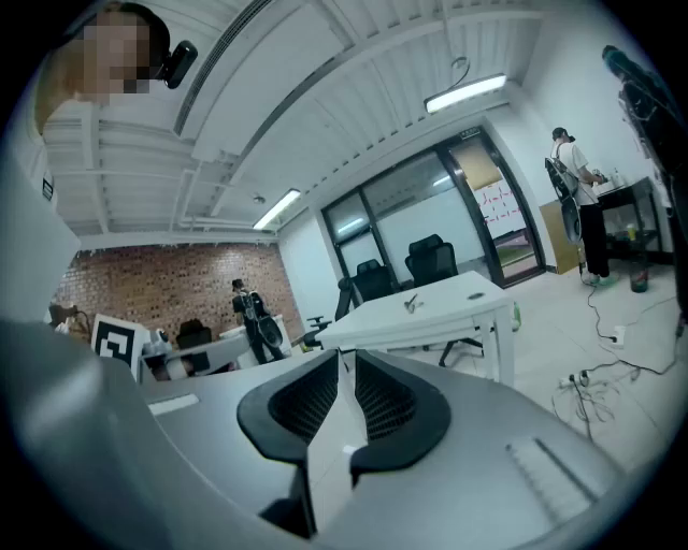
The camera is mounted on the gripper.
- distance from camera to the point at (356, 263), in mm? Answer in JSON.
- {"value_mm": 3197}
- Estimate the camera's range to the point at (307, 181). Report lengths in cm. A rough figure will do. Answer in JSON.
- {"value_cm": 272}
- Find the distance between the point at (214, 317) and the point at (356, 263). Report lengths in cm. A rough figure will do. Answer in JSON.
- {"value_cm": 276}
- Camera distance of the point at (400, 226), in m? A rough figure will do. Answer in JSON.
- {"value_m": 2.72}
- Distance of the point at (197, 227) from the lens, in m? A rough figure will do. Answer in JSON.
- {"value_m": 2.25}
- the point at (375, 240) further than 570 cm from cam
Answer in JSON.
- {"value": false}
